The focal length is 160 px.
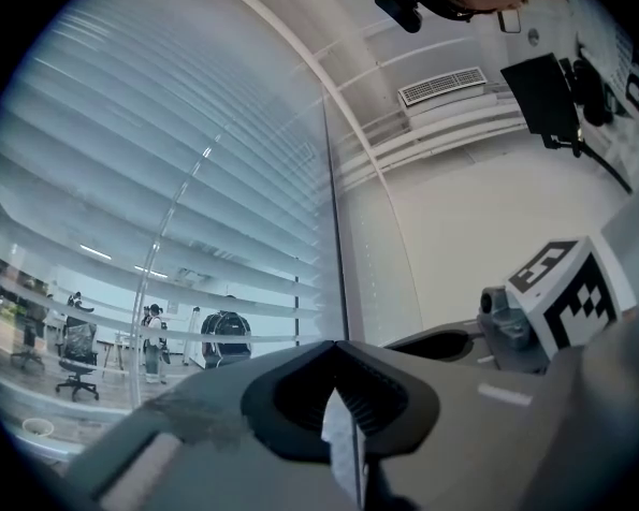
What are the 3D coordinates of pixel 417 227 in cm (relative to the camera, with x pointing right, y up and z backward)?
(109.4, 32.2, -162.2)

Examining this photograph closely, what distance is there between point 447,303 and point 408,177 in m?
1.621

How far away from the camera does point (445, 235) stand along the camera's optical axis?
142.1 centimetres

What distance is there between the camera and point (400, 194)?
185.3cm

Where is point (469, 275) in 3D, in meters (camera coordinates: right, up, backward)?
(1.430, -0.196, -1.183)

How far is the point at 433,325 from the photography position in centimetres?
125.7

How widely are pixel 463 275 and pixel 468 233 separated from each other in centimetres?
45.3

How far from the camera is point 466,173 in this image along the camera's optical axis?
139.8 cm

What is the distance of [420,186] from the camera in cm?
172.5

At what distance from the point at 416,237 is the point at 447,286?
0.610m

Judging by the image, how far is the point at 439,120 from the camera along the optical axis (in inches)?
45.80

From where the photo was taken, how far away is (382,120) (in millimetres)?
1641

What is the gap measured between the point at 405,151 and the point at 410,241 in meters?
1.016

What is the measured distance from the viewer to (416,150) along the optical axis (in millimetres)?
1435

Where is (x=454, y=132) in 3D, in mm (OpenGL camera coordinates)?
(1450, 1356, -1159)

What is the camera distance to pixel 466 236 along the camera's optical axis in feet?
4.207
